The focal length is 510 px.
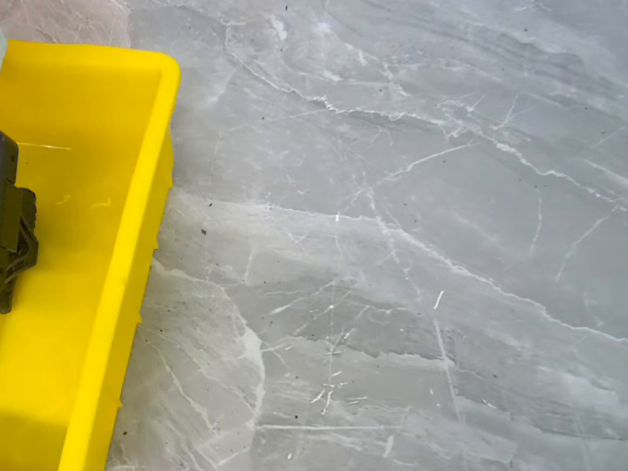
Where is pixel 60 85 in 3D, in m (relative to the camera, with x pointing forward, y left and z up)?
(0.279, 0.145, 0.084)

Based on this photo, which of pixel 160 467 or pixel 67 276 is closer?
pixel 160 467

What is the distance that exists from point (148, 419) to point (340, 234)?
0.155m

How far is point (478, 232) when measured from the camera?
343mm

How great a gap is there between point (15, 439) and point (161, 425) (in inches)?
3.15

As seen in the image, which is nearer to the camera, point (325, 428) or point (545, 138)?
point (325, 428)

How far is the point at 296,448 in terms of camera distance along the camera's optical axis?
26.3cm

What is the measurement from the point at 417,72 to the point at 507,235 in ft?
0.411

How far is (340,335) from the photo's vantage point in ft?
0.977

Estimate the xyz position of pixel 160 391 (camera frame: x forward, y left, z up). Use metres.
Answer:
(0.264, 0.082, -0.079)

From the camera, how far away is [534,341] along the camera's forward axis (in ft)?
1.032

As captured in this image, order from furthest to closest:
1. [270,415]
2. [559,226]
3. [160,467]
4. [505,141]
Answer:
[505,141] > [559,226] > [270,415] > [160,467]

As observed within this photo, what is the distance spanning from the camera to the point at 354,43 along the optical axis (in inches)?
16.15

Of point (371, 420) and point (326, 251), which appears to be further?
point (326, 251)

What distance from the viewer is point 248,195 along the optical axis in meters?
0.334

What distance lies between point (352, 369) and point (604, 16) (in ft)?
0.990

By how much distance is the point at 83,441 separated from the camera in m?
0.177

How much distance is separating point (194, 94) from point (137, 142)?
0.229ft

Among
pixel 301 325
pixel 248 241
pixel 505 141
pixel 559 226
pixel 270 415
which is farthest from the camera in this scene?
pixel 505 141

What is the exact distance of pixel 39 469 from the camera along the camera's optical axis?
8.97 inches

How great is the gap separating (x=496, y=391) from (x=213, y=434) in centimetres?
14.6

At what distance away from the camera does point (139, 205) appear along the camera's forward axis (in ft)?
0.762

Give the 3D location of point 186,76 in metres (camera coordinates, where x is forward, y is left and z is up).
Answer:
(0.379, 0.094, 0.109)
